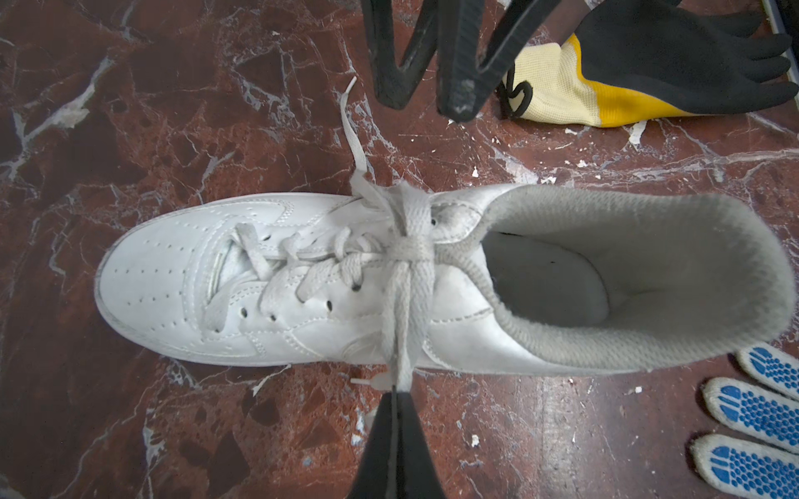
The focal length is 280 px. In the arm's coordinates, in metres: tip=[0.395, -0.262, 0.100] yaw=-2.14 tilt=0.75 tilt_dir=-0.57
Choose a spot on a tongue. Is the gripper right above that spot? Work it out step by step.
Tongue: at (454, 253)
Going straight down, the gripper lands at: (395, 375)
Gap right in the image ≈ 0.019 m
Gap up in the image ≈ 0.045 m
Image right, in the arm's axes = (cos(yaw), sin(yaw)) = (cos(-2.14), sin(-2.14)) = (-0.539, -0.842)
Image up, in the arm's axes = (-sin(yaw), cos(yaw)) = (0.842, -0.539)
Move = gap right × image right + gap up × image up = 0.019 × (-0.539, -0.842) + 0.045 × (0.842, -0.539) = (0.028, -0.040) m
New position = tip + move = (0.395, -0.262) + (0.028, -0.040) = (0.423, -0.302) m
Distance to move = √(0.028² + (-0.040)²) = 0.049 m
Lined up (within 0.02 m)? 0.049 ≥ 0.02, so no
